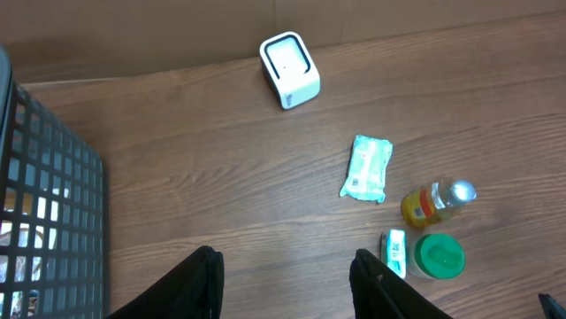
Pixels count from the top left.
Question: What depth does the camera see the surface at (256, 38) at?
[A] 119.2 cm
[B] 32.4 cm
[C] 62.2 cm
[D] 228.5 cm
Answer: [C] 62.2 cm

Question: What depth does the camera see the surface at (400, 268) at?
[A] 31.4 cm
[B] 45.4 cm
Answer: [B] 45.4 cm

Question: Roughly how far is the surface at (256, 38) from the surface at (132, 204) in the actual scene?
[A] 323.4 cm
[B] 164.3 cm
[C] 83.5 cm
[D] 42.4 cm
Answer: [D] 42.4 cm

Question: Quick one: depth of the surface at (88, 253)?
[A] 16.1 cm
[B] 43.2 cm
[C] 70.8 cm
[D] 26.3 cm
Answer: [B] 43.2 cm

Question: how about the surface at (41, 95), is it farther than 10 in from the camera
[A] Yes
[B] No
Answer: [A] Yes

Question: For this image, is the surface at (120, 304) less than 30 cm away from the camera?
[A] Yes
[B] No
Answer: [B] No

